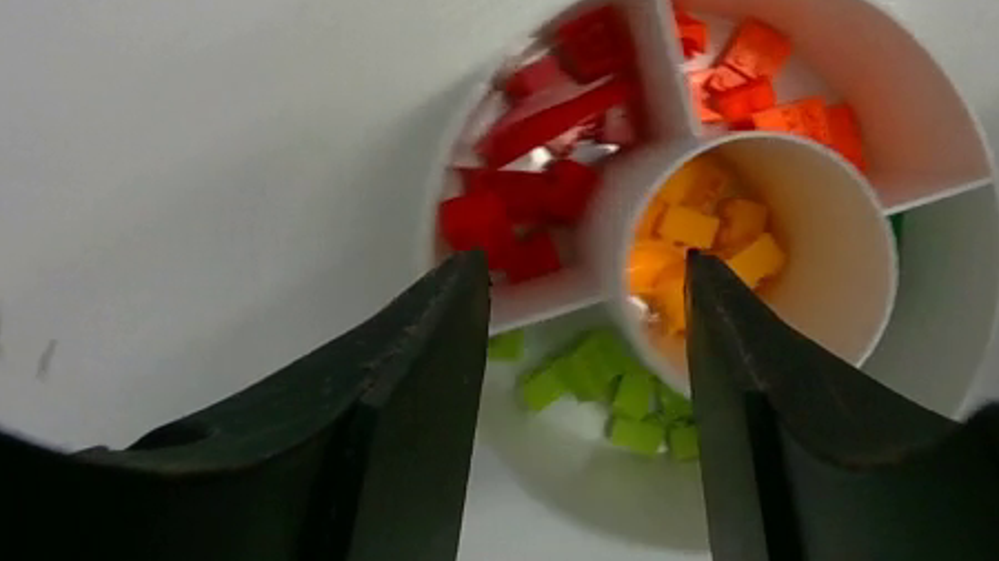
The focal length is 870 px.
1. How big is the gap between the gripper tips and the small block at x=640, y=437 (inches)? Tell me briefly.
Around 5.3 inches to the small block at x=640, y=437.
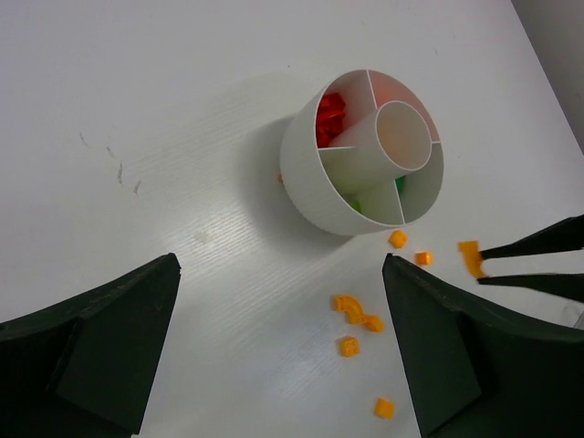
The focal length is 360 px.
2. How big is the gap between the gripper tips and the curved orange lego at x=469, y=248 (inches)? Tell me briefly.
Around 8.3 inches to the curved orange lego at x=469, y=248.
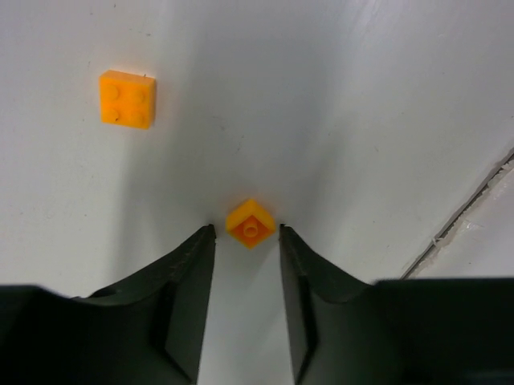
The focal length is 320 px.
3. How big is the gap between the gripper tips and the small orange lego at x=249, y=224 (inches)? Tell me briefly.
Around 0.4 inches to the small orange lego at x=249, y=224.
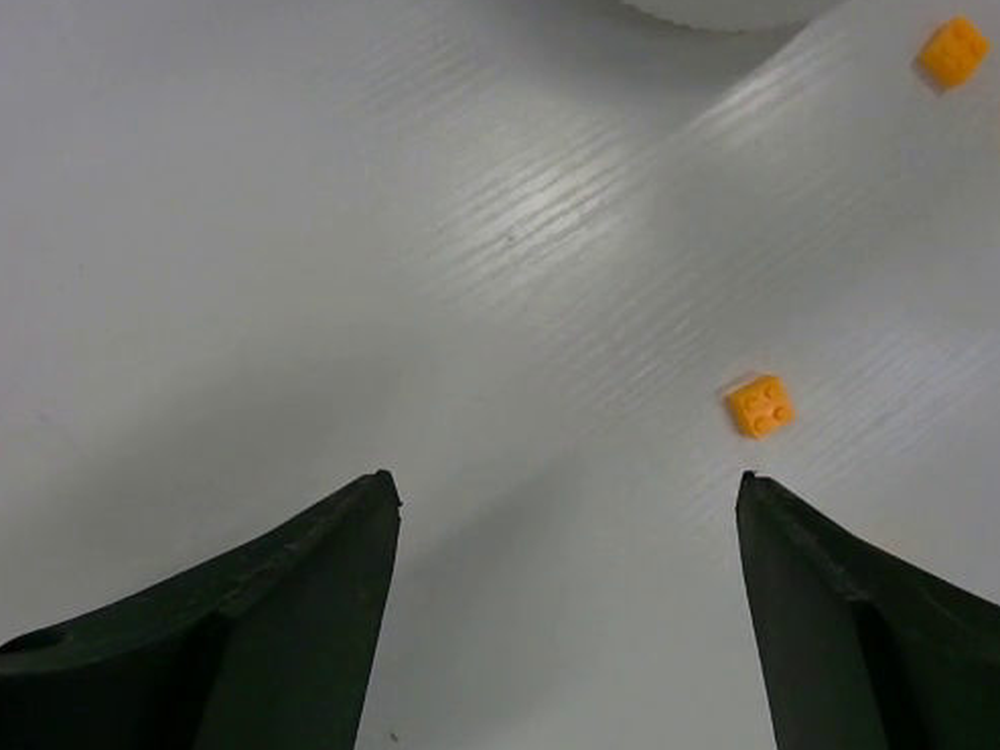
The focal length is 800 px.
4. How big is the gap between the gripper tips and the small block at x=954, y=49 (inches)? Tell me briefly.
Around 8.5 inches to the small block at x=954, y=49.
